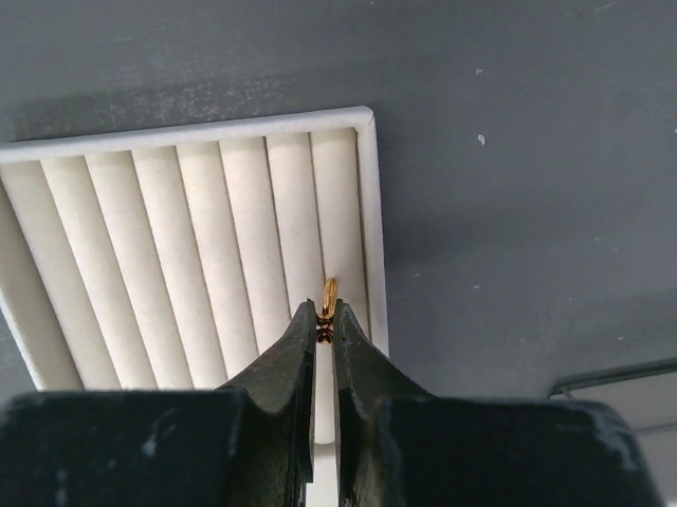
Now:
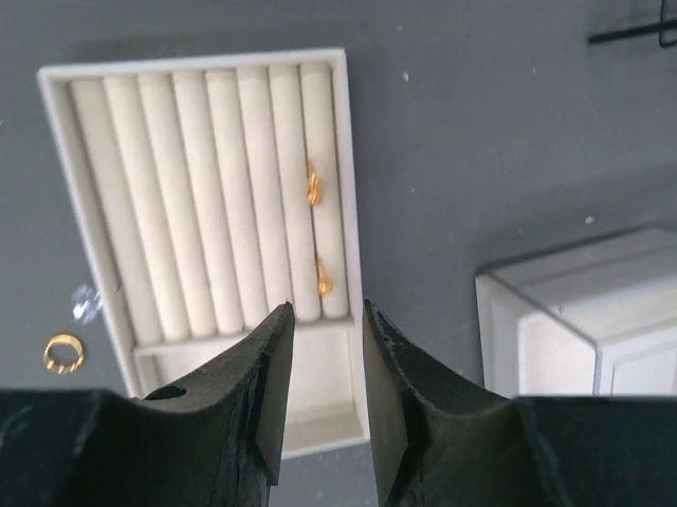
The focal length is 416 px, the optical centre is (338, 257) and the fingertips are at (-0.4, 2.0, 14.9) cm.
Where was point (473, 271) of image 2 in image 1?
[548, 388]
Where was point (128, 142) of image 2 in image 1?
[80, 234]
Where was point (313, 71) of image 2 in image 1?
[328, 140]
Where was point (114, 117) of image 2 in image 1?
[61, 206]
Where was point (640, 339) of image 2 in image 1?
out of view
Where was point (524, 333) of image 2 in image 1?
out of view
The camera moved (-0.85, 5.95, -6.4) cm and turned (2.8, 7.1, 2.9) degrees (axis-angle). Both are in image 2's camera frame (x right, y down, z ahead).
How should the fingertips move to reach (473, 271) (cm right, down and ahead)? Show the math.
In image 1: (548, 388)
Lens distortion: small
With the camera's turn undone = (548, 388) rotated by (-2.8, -7.1, -2.9) degrees = (496, 394)
Shift in y = 394 - 271 = 123 px
Pixels from centre = 394 - 257 = 137 px
Depth = (focal length · move down - pixels from centre · move ahead) / shift = (416 · 5.95 - 137 · (-6.4)) / 123 = (2475.2 - (-876.8)) / 123 = 3352 / 123 = 27.3 cm
Right of the camera = (x - centre x) · depth / focal length = (473 - 338) · 27.3 / 416 = 8.9 cm
Down from the camera = (y - centre y) · depth / focal length = (271 - 257) · 27.3 / 416 = 0.9 cm
Offset = (right, down, depth) - fingertips = (8.9, 0.9, 27.3) - (-0.4, 2.0, 14.9) = (9.3, -1.1, 12.4) cm
Between the fingers? no
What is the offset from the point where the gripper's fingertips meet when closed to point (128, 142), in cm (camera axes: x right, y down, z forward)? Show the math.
In image 1: (80, 234)
Lens distortion: small
With the camera's turn undone = (80, 234) rotated by (-2.8, -7.1, -2.9) degrees = (2, 269)
Shift in y = 269 - 142 = 127 px
Pixels from centre = 269 - 257 = 12 px
Depth = (focal length · move down - pixels from centre · move ahead) / shift = (416 · 5.95 - 12 · (-6.4)) / 127 = (2475.2 - (-76.8)) / 127 = 2552 / 127 = 20.1 cm
Right of the camera ≈ -10.2 cm
Down from the camera ≈ -5.7 cm
Offset = (right, down, depth) - fingertips = (-10.2, -5.7, 20.1) - (-0.4, 2.0, 14.9) = (-9.8, -7.7, 5.2) cm
Between the fingers? no
